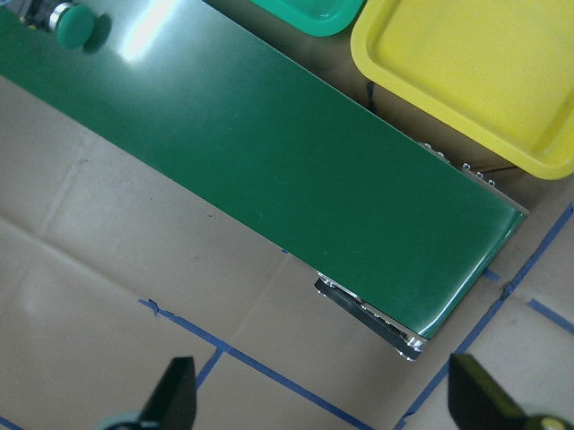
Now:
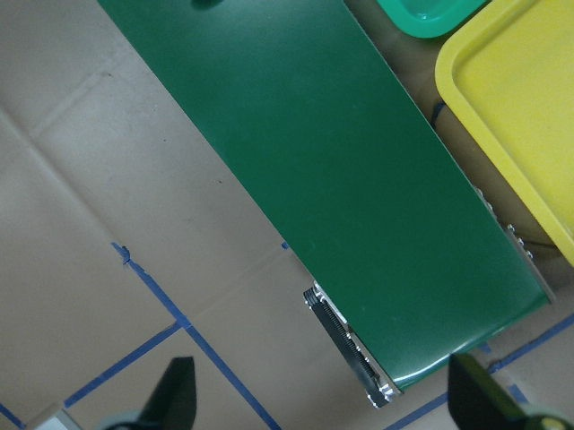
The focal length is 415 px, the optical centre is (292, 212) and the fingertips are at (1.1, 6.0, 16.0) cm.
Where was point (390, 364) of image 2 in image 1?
[409, 319]
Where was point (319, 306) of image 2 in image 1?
[332, 291]
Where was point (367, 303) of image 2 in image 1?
[368, 273]
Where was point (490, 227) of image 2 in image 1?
[446, 172]
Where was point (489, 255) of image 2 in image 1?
[455, 196]
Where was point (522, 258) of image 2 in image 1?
[485, 188]
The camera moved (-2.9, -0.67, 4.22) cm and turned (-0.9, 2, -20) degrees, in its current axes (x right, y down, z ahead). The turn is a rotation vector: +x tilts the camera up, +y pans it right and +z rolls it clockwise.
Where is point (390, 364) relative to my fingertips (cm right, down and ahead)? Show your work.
Same point in image 1: (409, 319)
Lens distortion: small
Corrected for the turn = (409, 319) rotated by (0.9, -2, 20) degrees = (351, 342)
Disparity in x = 351 - 390 = -39 px
Pixels from centre = 351 - 292 = 59 px
Depth = (focal length · move right - pixels from centre · move ahead) / disparity = (415 · (-2.9) - 59 · 4.22) / (-39) = (-1203.5 - 248.98) / (-39) = -1452.48 / (-39) = 37.2 cm
Right of the camera = (x - centre x) · depth / focal length = (390 - 292) · 37.2 / 415 = 8.8 cm
Down from the camera = (y - centre y) · depth / focal length = (364 - 212) · 37.2 / 415 = 13.6 cm
Offset = (right, down, depth) - fingertips = (8.8, 13.6, 37.2) - (1.1, 6.0, 16.0) = (7.7, 7.6, 21.2) cm
Between the fingers? no
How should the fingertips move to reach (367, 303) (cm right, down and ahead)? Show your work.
Same point in image 1: (368, 273)
Lens distortion: small
Corrected for the turn = (368, 273) rotated by (0.9, -2, 20) degrees = (329, 286)
Disparity in x = 329 - 367 = -38 px
Pixels from centre = 329 - 292 = 37 px
Depth = (focal length · move right - pixels from centre · move ahead) / disparity = (415 · (-2.9) - 37 · 4.22) / (-38) = (-1203.5 - 156.14) / (-38) = -1359.64 / (-38) = 35.8 cm
Right of the camera = (x - centre x) · depth / focal length = (367 - 292) · 35.8 / 415 = 6.5 cm
Down from the camera = (y - centre y) · depth / focal length = (303 - 212) · 35.8 / 415 = 7.9 cm
Offset = (right, down, depth) - fingertips = (6.5, 7.9, 35.8) - (1.1, 6.0, 16.0) = (5.4, 1.9, 19.8) cm
Between the fingers? no
